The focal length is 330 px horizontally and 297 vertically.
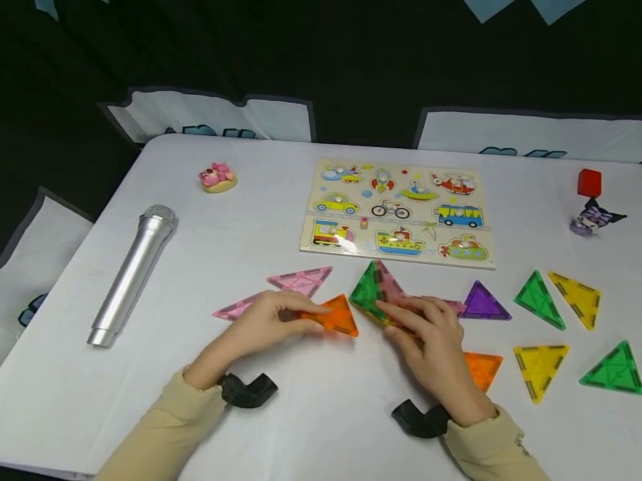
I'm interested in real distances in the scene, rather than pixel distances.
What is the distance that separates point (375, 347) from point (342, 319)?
0.070 m

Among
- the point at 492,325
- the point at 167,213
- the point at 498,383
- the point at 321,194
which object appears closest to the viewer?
the point at 498,383

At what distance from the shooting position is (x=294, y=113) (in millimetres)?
589

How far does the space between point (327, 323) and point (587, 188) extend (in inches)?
20.95

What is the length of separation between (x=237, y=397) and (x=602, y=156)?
0.750 metres

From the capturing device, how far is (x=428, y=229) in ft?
1.690

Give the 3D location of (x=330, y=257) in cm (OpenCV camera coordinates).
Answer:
(1.6, 3.0, 50.9)

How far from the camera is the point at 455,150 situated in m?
0.632

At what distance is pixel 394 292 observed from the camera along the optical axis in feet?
1.436

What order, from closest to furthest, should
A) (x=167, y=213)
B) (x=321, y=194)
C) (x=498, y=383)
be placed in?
(x=498, y=383), (x=167, y=213), (x=321, y=194)

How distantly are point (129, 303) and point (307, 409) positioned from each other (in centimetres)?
28.1

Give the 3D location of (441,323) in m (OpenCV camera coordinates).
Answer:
(0.137, 0.105, 0.365)

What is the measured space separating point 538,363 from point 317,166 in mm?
473

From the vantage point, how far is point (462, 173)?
58.7 cm

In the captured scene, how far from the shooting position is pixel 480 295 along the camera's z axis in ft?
1.488

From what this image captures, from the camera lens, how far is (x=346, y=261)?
50.7 cm

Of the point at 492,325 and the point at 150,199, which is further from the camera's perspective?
the point at 150,199

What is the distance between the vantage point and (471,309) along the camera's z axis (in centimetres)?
44.1

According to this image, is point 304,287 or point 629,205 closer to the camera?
point 304,287

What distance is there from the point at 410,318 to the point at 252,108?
0.480 m

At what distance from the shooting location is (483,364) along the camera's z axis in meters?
0.398

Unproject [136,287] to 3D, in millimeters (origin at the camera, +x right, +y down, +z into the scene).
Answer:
(-256, 72, 457)
